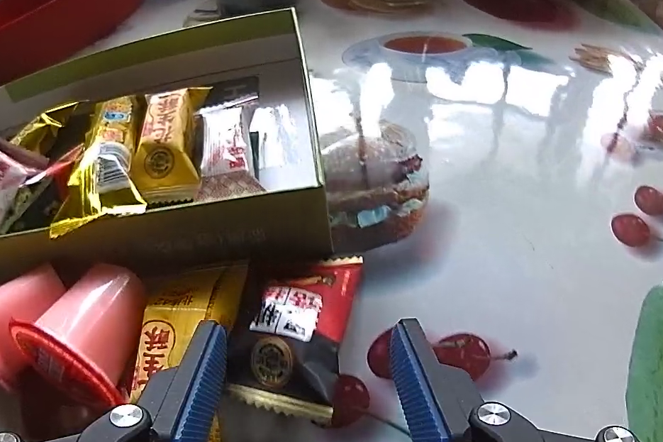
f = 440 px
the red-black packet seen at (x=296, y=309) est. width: 3.2 cm
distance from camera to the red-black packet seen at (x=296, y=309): 12.9 cm
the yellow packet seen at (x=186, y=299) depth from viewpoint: 13.7 cm
